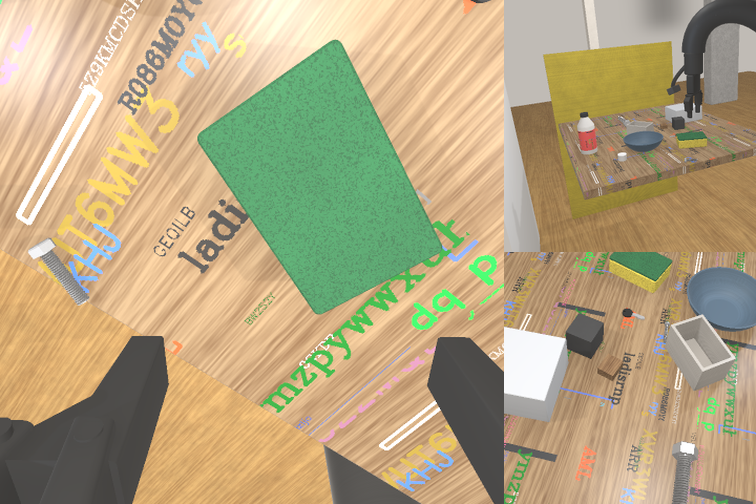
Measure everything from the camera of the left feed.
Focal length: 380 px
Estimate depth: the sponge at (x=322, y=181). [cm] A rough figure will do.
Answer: 16 cm
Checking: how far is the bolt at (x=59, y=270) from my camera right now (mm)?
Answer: 211 mm
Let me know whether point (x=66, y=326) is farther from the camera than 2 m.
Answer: no
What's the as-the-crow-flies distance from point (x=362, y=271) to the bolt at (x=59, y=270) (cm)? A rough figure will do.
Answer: 16 cm
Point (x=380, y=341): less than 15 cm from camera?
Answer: no
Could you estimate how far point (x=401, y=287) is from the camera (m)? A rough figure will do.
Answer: 0.22 m
